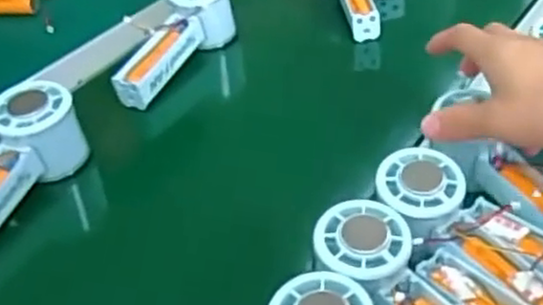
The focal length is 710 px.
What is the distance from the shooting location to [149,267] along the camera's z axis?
3.986 ft

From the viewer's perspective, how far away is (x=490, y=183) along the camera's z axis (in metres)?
0.49

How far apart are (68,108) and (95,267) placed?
2.023 feet

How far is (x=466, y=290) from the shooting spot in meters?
0.41

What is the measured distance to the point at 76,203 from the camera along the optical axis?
0.61m

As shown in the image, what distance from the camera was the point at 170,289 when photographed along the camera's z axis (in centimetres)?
125.3

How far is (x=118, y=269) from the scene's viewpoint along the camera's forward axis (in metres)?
1.18

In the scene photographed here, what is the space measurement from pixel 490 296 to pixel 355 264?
83mm

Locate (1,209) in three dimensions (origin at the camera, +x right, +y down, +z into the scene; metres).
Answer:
(-0.184, 0.038, 0.541)

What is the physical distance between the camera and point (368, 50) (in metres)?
0.70

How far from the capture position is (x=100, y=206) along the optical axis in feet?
2.11

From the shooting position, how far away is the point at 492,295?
0.41 meters

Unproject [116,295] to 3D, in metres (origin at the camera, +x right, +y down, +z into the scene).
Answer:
(-0.226, 0.214, 1.149)

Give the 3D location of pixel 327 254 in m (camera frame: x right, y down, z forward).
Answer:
(0.033, 0.058, 0.412)

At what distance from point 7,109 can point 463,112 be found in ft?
1.09
